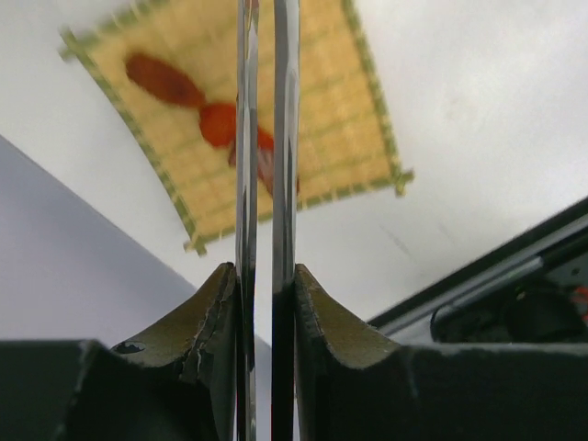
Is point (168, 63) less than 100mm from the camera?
no
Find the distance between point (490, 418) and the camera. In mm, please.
30
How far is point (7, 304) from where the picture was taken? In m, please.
0.326
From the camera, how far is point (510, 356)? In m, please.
0.033
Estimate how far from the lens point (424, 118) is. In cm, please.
33.1
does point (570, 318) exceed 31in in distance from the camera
no
